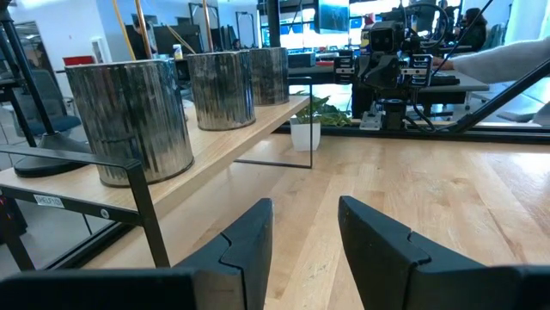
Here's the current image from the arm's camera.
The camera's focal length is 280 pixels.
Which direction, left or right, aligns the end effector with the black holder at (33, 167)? Left.
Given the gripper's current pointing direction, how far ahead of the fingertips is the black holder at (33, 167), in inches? 4.9 in.
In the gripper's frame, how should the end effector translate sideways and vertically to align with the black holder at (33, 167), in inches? Left by 8.7 in; down by 1.3 in.
